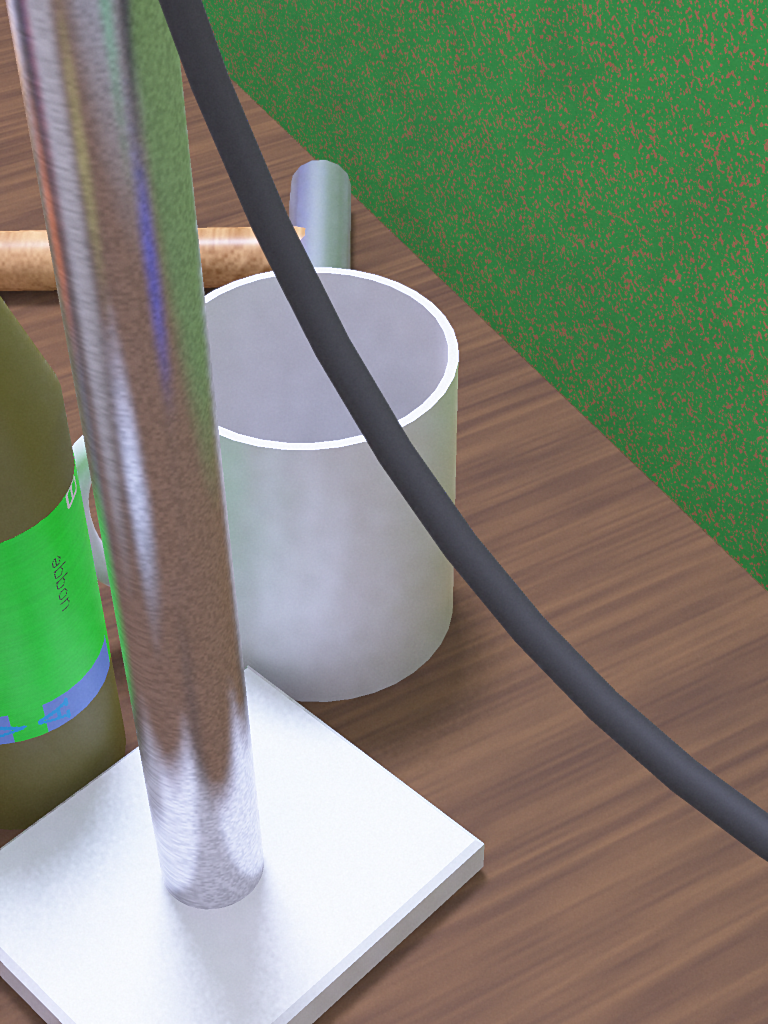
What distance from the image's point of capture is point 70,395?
25.40 inches

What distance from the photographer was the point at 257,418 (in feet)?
1.81

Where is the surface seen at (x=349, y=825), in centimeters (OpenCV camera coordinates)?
(-1.0, 9.0, 47.4)

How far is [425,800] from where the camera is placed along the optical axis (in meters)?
0.48

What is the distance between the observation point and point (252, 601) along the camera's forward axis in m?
0.50

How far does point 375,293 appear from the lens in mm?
518

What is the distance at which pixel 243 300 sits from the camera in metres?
0.52

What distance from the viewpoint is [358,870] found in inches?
18.20

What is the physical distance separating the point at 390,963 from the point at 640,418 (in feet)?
1.01

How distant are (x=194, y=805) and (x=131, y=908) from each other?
0.169ft

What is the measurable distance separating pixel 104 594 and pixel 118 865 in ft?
0.41

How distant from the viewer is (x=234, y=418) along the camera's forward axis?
1.788ft

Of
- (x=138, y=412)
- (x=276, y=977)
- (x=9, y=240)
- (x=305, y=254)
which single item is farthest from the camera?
(x=9, y=240)

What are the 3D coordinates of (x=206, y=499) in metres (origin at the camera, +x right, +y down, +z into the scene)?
(-0.039, -0.003, 0.358)

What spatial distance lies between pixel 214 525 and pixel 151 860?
5.59 inches

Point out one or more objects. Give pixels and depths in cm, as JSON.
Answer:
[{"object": "mug", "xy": [328, 505], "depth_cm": 47.0}]

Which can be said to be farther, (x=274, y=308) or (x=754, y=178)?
(x=754, y=178)

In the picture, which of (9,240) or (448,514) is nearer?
(448,514)
